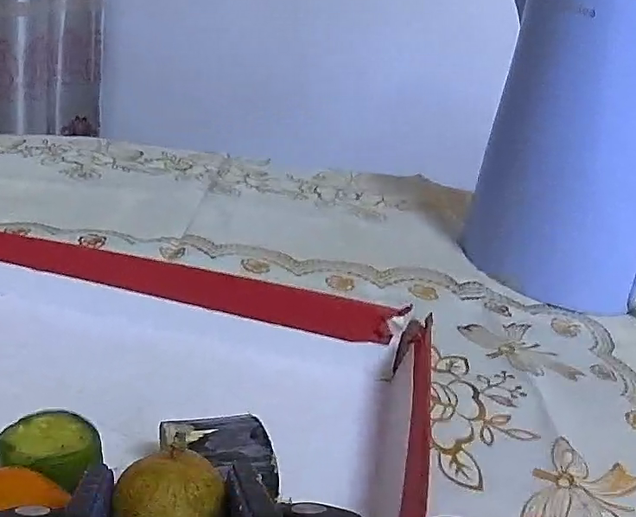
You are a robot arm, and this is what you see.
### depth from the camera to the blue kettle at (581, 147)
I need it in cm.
40.3 centimeters

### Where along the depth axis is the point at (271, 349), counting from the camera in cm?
28.9 centimeters

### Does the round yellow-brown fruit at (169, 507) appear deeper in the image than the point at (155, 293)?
No

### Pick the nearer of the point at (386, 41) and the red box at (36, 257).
The red box at (36, 257)

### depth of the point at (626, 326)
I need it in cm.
41.6 centimeters

